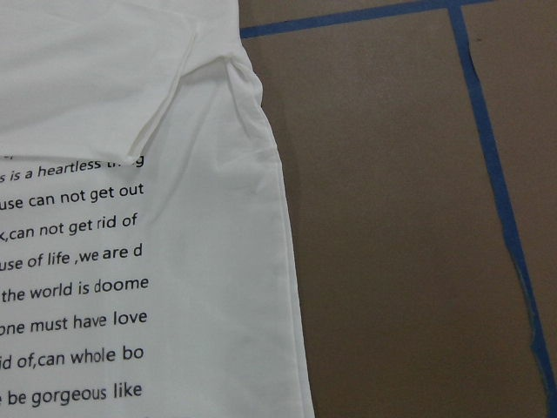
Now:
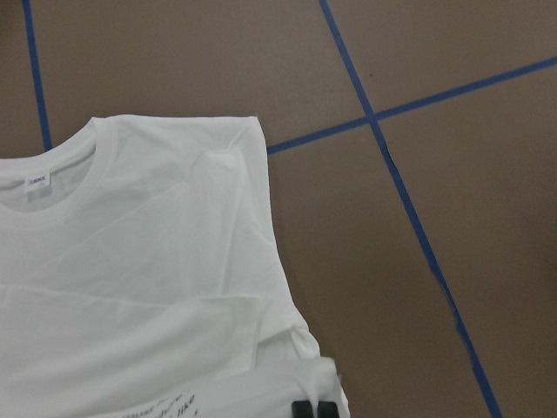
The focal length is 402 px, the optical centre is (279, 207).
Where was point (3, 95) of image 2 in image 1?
out of view
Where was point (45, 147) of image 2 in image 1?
out of view
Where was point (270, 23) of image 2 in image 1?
out of view
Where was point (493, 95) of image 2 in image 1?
out of view
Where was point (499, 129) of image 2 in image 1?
out of view
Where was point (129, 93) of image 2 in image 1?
out of view
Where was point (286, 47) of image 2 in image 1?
out of view
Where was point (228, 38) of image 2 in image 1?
out of view
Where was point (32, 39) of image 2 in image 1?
out of view
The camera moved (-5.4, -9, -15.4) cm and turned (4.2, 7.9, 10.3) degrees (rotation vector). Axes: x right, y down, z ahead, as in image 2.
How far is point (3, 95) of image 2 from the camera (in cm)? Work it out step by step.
Match in image 1: out of view, so can't triangulate
Depth ≈ 48.3 cm
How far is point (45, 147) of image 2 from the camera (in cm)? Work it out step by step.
Match in image 1: out of view, so can't triangulate
Depth ≈ 46.0 cm
